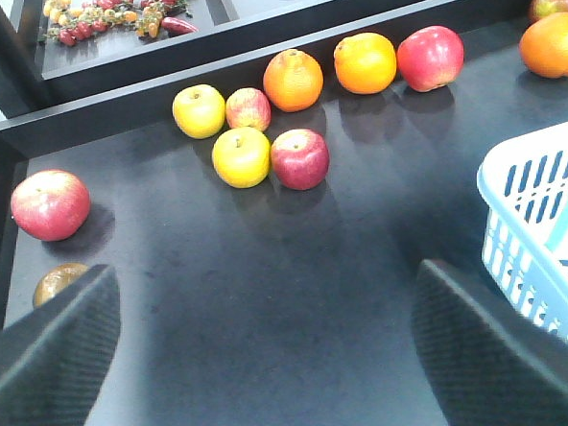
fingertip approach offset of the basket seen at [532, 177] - 32.9 cm
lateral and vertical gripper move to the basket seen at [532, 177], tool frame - right: 26.3 cm and down: 10.2 cm
